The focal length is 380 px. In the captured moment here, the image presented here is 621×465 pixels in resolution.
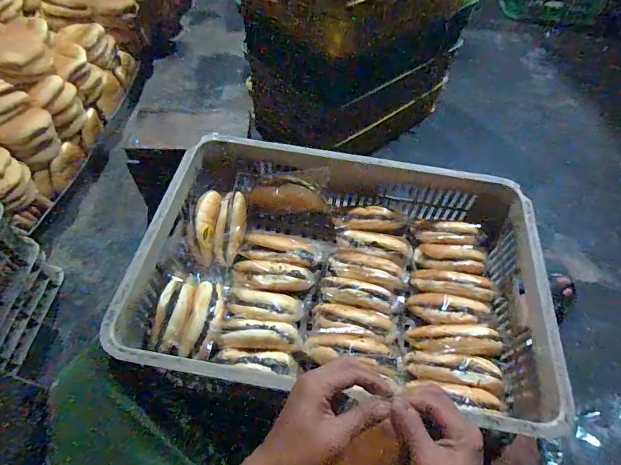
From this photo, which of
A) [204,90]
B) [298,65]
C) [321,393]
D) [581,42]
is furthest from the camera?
[581,42]

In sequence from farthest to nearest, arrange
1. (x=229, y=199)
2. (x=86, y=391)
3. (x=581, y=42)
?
1. (x=581, y=42)
2. (x=229, y=199)
3. (x=86, y=391)

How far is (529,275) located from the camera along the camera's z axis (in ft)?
1.960

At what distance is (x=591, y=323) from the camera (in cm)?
110.2

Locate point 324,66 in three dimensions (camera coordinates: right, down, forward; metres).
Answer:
(0.036, -0.409, 0.935)

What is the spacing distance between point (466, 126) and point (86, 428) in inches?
69.21

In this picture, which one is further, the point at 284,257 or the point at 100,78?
the point at 100,78

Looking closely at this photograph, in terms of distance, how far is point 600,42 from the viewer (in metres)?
1.636

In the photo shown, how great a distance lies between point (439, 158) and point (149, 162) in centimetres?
125.0

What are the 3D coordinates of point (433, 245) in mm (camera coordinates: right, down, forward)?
(236, 25, 725)

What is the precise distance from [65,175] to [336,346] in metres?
0.939

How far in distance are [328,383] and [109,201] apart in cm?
108.2

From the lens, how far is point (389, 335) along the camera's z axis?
1.995 feet

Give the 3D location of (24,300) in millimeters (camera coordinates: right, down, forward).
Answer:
(-611, 145, 809)

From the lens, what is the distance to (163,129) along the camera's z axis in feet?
3.401

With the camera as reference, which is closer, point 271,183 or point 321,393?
point 321,393

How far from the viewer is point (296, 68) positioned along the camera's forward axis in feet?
3.328

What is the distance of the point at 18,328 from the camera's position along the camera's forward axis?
813 millimetres

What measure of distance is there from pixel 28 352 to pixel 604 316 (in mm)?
1486

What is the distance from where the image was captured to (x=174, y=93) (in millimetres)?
1431

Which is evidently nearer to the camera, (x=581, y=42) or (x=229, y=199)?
(x=229, y=199)

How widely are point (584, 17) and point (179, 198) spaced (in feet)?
6.796

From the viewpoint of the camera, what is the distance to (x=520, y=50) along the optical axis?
1799mm
